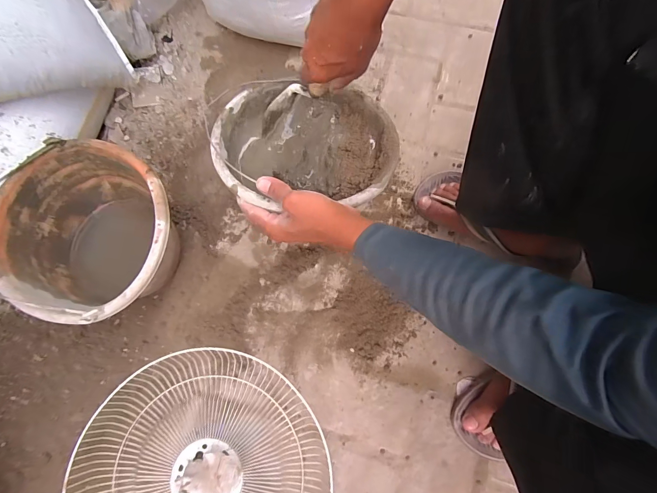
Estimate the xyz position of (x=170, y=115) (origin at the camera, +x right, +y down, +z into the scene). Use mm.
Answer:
(-314, -259, 657)

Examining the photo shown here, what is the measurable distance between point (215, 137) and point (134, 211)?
0.242 m

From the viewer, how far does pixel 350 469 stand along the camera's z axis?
489 mm

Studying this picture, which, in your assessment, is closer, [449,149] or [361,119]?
[361,119]

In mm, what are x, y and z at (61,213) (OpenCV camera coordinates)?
(-412, -50, 500)

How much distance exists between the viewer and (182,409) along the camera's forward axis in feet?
1.622

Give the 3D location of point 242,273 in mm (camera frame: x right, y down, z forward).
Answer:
(-152, 48, 580)

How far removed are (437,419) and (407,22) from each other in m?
0.787

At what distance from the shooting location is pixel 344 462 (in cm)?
49.1

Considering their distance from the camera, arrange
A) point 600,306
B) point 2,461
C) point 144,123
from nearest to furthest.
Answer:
point 600,306 < point 2,461 < point 144,123

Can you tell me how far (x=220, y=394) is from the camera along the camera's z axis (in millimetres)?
511

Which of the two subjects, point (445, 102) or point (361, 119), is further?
point (445, 102)

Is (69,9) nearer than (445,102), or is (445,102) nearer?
(69,9)

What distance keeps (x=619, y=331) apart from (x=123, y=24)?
842mm

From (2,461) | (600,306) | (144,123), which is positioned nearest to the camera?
(600,306)

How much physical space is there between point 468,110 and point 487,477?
0.630 m

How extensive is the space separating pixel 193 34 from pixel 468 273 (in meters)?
0.743

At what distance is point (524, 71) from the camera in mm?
302

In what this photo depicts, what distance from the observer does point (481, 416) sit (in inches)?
19.39

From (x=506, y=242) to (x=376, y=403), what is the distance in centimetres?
33.0

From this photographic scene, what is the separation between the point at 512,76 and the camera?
318mm

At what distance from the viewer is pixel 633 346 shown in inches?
8.89

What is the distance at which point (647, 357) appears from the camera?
215mm
